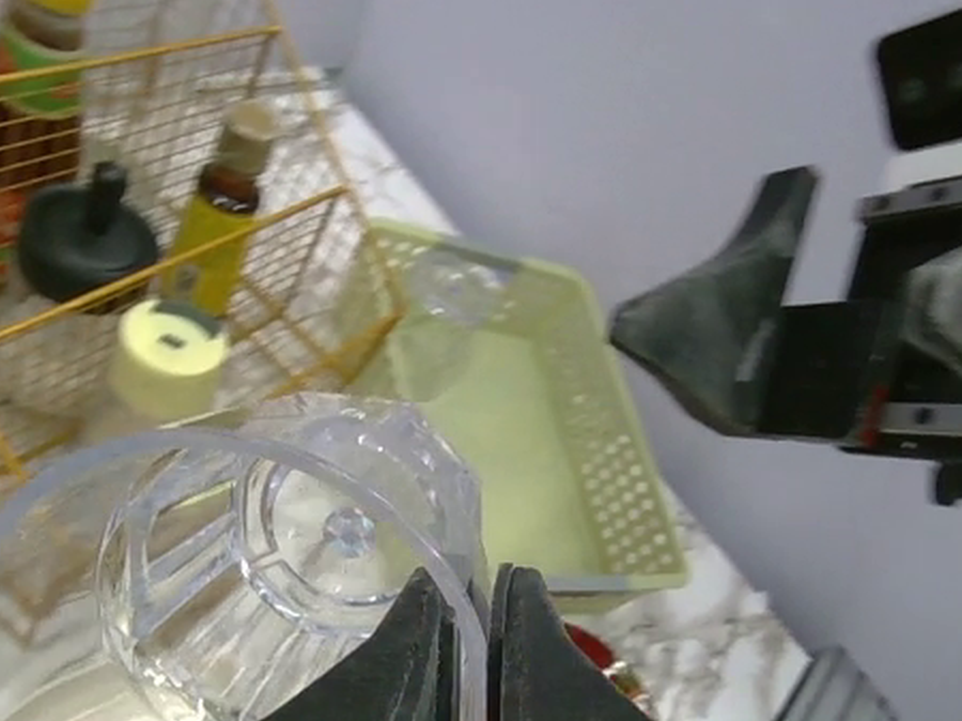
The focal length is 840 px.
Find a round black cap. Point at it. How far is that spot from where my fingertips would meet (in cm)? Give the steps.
Where the fingertips would meet: at (482, 587), depth ≈ 14.9 cm
Round black cap: at (82, 236), depth ≈ 38.5 cm
Ahead = object depth - fingertip depth = 38.5 - 14.9 = 23.6 cm
Right of the fingertips ≈ -19.6 cm
Down from the fingertips ≈ -13.2 cm
Straight-line distance = √(ahead² + right² + down²) = √(23.6² + (-19.6)² + (-13.2)²) = 33.4 cm
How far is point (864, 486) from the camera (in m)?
0.713
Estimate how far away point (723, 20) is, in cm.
63.3
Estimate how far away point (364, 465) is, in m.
0.135
